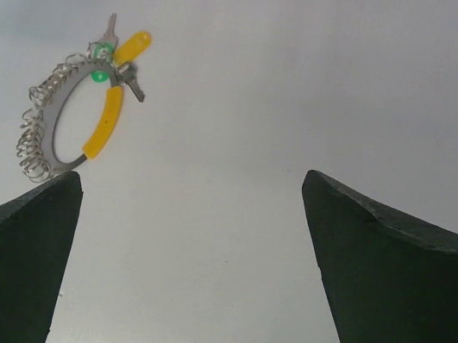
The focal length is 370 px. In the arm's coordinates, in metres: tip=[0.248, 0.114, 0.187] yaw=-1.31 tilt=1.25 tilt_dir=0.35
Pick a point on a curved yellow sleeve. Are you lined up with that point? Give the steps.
Curved yellow sleeve: pixel (94, 145)
Going straight down, the gripper lands at: (244, 228)
Offset right in the image ≈ -0.149 m
Offset up in the image ≈ 0.087 m
Image right, in the arm's axes = (cos(yaw), sin(yaw)) = (cos(-1.31), sin(-1.31)) = (0.258, -0.966)
Image up, in the arm's axes = (-sin(yaw), cos(yaw)) = (0.966, 0.258)
Move = offset right × image right + offset up × image up = -0.149 × (0.258, -0.966) + 0.087 × (0.966, 0.258) = (0.046, 0.166) m
Target = tip + move = (0.248, 0.114) + (0.046, 0.166) = (0.294, 0.280) m
Length of the move = √(0.046² + 0.166²) = 0.172 m
Lined up (within 0.02 m)? 0.172 ≥ 0.02, so no
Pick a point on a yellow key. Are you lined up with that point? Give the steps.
Yellow key: pixel (137, 43)
Going straight down, the gripper lands at: (244, 228)
Offset right in the image ≈ -0.108 m
Offset up in the image ≈ 0.203 m
Image right, in the arm's axes = (cos(yaw), sin(yaw)) = (cos(-1.31), sin(-1.31)) = (0.258, -0.966)
Image up, in the arm's axes = (-sin(yaw), cos(yaw)) = (0.966, 0.258)
Move = offset right × image right + offset up × image up = -0.108 × (0.258, -0.966) + 0.203 × (0.966, 0.258) = (0.168, 0.157) m
Target = tip + move = (0.248, 0.114) + (0.168, 0.157) = (0.416, 0.271) m
Length of the move = √(0.168² + 0.157²) = 0.230 m
Lined up (within 0.02 m)? 0.230 ≥ 0.02, so no
